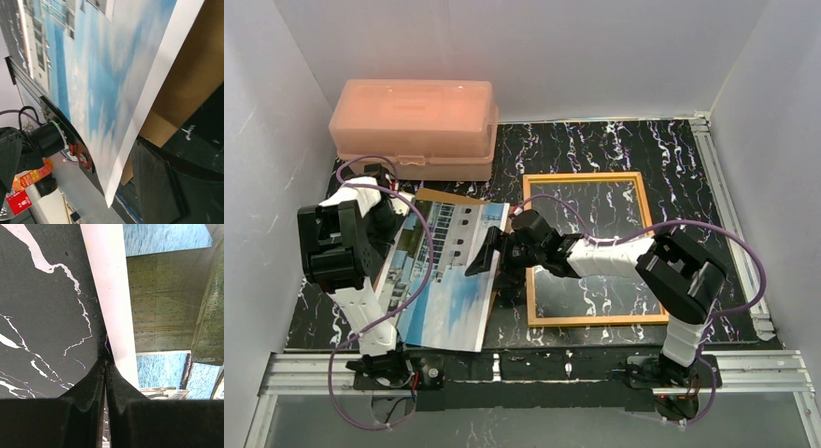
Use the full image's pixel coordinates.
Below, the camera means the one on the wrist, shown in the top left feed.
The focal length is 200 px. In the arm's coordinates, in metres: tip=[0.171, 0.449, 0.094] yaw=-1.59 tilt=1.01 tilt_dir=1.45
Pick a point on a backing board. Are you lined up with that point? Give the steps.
Backing board: at (213, 70)
Where the gripper would land, going straight down: (137, 105)
Error right in the picture ~ 0.039 m
Error up in the picture ~ 0.055 m
Picture right, in the arm's axes = (cos(yaw), sin(yaw)) = (cos(-1.59), sin(-1.59)) = (-0.019, -1.000)
Picture up, in the arm's axes = (-sin(yaw), cos(yaw)) = (1.000, -0.019)
Move = error right * picture right + error up * picture up = 0.039 * (-0.019, -1.000) + 0.055 * (1.000, -0.019) = (0.054, -0.040) m
Target = tip + move = (0.171, 0.449) + (0.054, -0.040) = (0.225, 0.409) m
Length of the move = sqrt(0.054**2 + (-0.040)**2) = 0.067 m
Lined up (within 0.02 m)? 0.067 >= 0.02, so no
